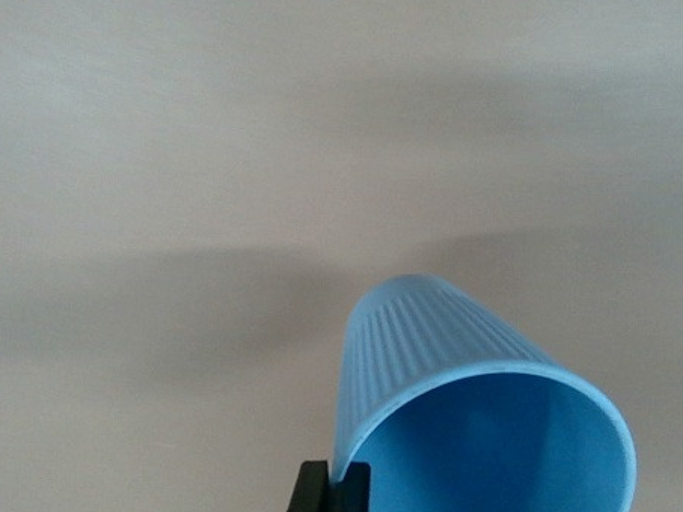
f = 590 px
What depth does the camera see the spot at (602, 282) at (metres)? 0.335
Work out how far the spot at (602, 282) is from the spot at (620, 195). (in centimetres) 5.1
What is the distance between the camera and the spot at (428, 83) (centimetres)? 30.0
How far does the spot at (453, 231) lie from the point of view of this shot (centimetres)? 32.1
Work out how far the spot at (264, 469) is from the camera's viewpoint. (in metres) 0.353
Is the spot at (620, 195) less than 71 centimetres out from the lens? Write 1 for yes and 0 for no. 1
